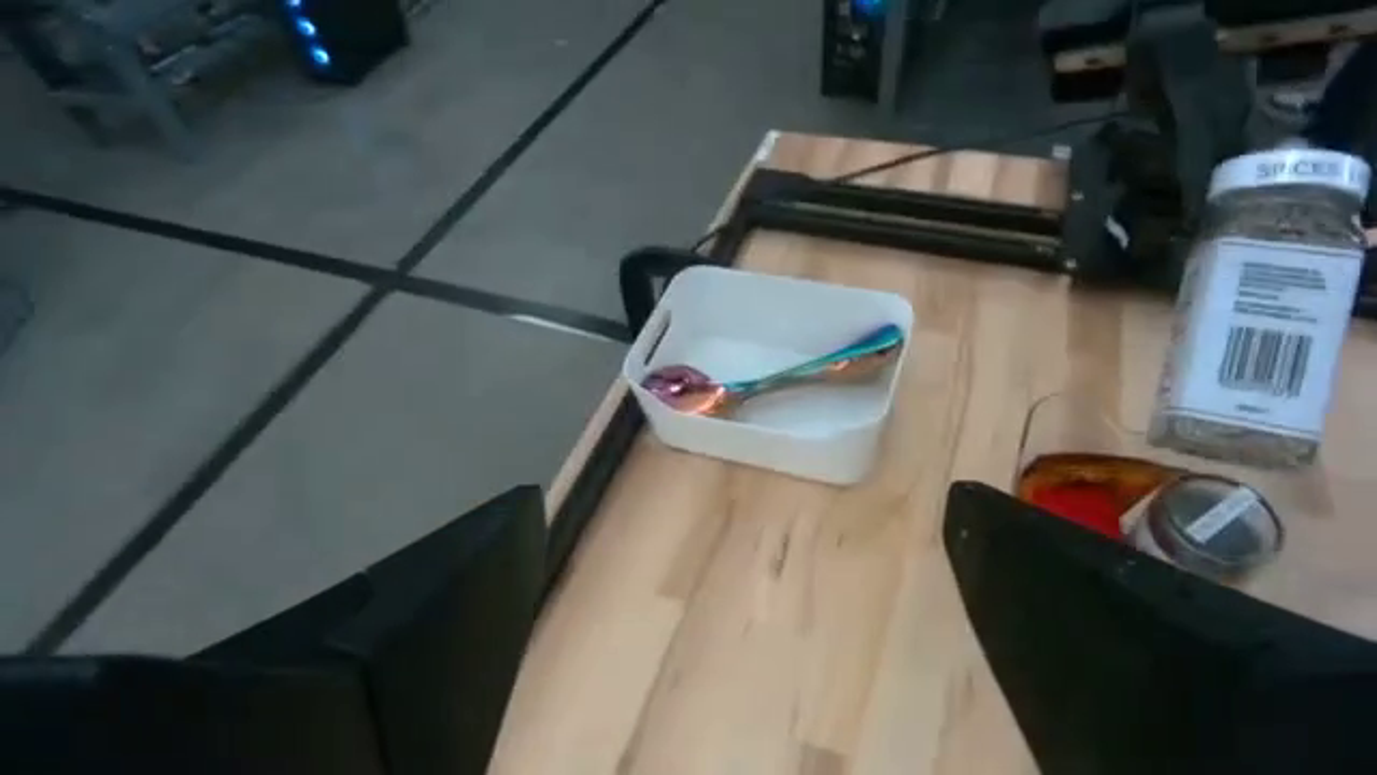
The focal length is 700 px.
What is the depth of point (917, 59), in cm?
261.3
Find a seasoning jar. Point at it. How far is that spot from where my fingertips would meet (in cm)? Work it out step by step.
Where the fingertips would meet: at (757, 516), depth ≈ 11.0 cm
Seasoning jar: at (1274, 265), depth ≈ 23.2 cm
Forward = object depth − fingertip depth = 23.2 − 11.0 = 12.2 cm
Right of the fingertips ≈ 18.6 cm
Down from the fingertips ≈ -6.2 cm
Total distance = √(forward² + right² + down²) = √(12.2² + 18.6² + (-6.2)²) = 23.1 cm
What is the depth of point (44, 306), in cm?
233.9
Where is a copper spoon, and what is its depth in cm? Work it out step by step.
Location: (680, 386)
Opposite edges: (657, 397), (898, 352)
Apparent size = √((898 − 657)² + (397 − 352)²) = 245 px
Actual size ≈ 19.1 cm
Distance = focal length × actual size / apparent size = 700 × 19.1 / 245 = 54.6 cm
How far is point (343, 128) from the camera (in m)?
2.956
